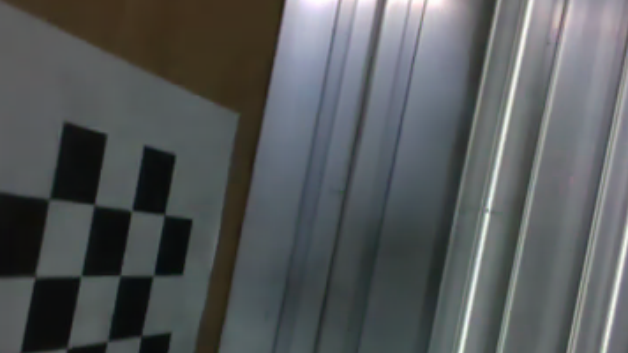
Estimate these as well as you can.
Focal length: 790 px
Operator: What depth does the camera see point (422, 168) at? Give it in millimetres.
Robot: 464 millimeters.
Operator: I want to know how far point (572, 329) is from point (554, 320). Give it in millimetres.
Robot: 11 millimeters.
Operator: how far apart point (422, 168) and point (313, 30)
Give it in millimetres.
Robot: 101 millimeters.
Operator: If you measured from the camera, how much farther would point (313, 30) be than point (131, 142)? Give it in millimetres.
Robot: 128 millimeters.
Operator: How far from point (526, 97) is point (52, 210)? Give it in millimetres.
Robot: 286 millimeters.
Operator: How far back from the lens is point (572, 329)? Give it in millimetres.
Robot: 462 millimeters.
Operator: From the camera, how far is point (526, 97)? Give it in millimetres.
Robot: 468 millimeters.
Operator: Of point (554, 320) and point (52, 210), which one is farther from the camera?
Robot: Point (554, 320).
